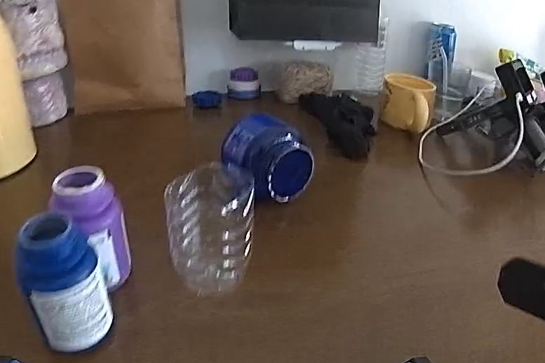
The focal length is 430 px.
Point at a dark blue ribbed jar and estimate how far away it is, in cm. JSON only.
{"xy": [268, 153], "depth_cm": 43.2}
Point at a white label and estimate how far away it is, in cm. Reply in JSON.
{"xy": [69, 297], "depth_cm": 28.1}
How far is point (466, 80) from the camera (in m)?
0.759
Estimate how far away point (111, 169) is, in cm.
56.0
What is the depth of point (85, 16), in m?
0.661
